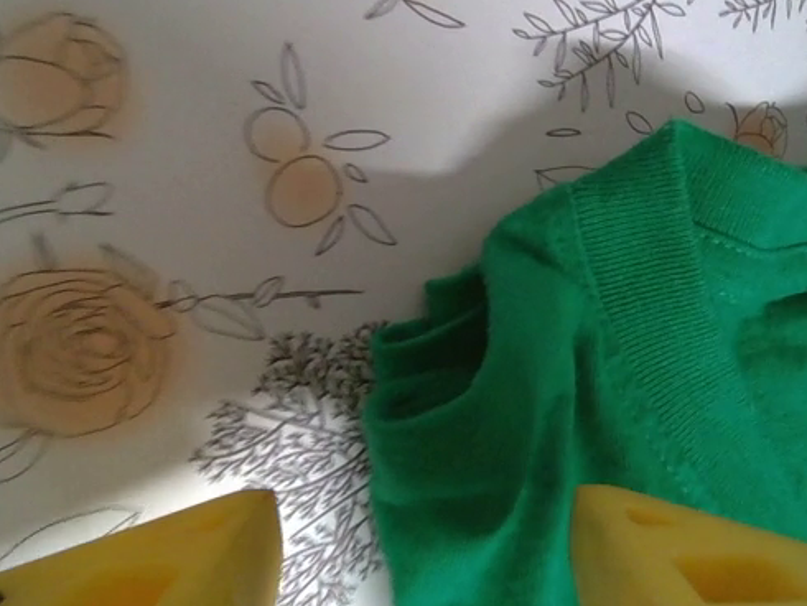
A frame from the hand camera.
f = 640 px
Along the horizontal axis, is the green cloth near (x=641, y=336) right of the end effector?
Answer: yes
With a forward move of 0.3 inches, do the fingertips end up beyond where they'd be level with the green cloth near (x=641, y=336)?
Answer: no
